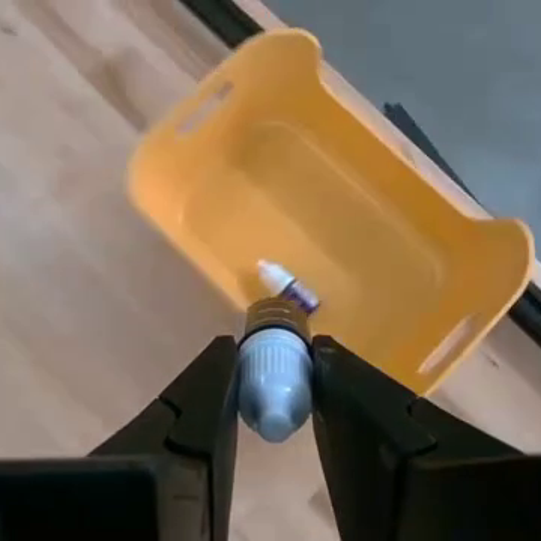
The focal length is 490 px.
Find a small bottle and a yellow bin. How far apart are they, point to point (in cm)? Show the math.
Small bottle: pixel (280, 283), depth ≈ 32.5 cm
Yellow bin: pixel (268, 181), depth ≈ 34.3 cm
Offset across the image ≈ 7.2 cm
Depth offset = 34.3 − 32.5 = 1.8 cm
Total distance = √(offset across the image² + depth offset²) = √(7.2² + 1.8²) = 7.4 cm
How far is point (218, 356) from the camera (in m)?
0.093
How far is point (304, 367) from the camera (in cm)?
9.8
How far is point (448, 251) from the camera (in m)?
0.326
